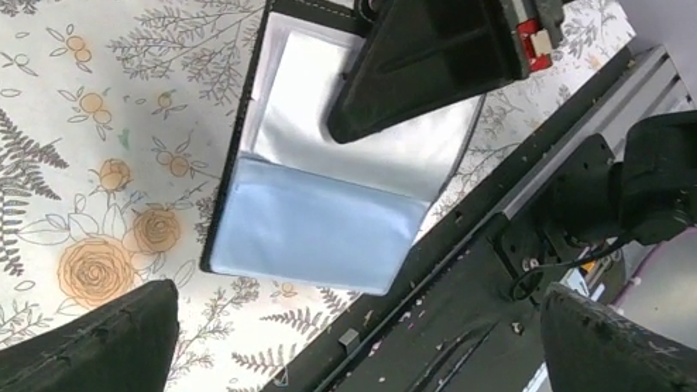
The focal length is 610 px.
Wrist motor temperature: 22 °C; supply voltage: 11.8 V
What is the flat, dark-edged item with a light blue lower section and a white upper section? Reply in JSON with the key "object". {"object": "wallet or card holder"}
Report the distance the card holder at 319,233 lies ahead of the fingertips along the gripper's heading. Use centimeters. 9.9 centimeters
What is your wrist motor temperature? 22 °C
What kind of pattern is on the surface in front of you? Flowers and ferns
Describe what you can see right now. A black robot part hangs over an open wallet-like item with a white panel and a light blue pocket, lying on a floral-patterned surface beside a black metal frame with cables.
